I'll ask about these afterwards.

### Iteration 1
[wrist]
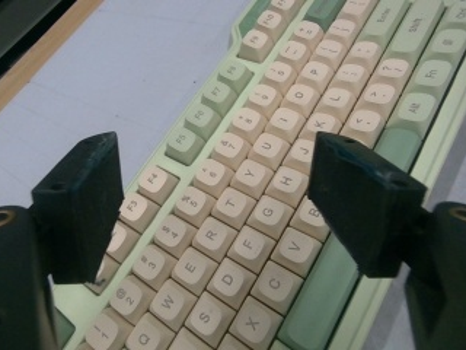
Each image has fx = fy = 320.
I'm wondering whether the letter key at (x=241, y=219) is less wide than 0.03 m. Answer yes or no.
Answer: Yes.

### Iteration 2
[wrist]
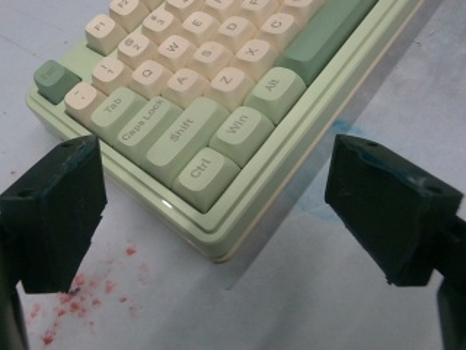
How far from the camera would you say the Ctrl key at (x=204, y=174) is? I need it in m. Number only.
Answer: 0.119
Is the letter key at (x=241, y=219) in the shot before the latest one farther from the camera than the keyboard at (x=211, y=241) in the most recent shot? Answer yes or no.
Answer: Yes.
